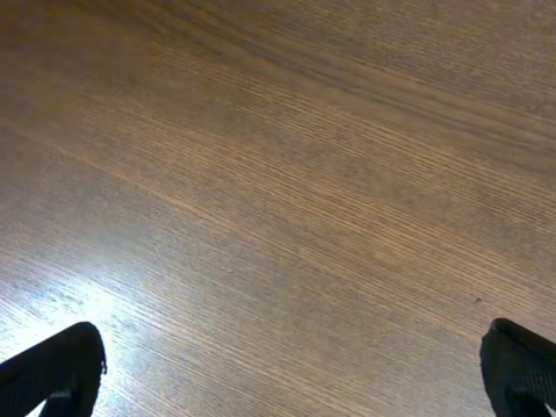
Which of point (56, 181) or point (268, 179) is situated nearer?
point (268, 179)

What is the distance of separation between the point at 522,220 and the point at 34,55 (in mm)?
348

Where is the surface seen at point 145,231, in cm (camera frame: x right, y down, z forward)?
(-8.7, 1.5, 25.4)

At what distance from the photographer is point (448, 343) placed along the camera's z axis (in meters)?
0.21

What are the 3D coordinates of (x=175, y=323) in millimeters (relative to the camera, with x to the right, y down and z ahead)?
(-65, 74, 245)

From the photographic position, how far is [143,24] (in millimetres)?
267

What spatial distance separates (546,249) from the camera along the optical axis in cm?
20.3

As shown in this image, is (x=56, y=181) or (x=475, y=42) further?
(x=56, y=181)

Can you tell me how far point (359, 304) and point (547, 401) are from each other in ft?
0.50

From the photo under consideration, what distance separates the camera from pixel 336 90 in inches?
9.26

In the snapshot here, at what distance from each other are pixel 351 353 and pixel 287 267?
63 millimetres

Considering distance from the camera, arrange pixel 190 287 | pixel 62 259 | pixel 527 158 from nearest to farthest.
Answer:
pixel 527 158
pixel 190 287
pixel 62 259

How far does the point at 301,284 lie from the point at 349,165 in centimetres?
7.8

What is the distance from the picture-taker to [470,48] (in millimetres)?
220

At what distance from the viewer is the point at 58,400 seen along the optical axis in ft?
0.27

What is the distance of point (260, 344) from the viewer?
23.2 cm

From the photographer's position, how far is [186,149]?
25.3 centimetres

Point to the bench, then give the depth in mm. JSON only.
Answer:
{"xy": [300, 173], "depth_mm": 236}
